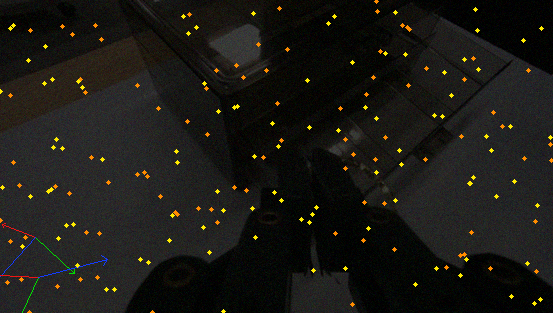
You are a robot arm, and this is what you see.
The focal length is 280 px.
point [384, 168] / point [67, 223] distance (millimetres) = 249
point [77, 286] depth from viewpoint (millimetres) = 182
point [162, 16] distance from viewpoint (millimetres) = 163
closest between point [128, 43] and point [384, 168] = point [384, 168]
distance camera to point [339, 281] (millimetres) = 191
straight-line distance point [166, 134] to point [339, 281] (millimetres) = 184
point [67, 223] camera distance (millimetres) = 203
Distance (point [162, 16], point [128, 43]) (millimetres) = 223
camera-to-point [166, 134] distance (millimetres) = 250
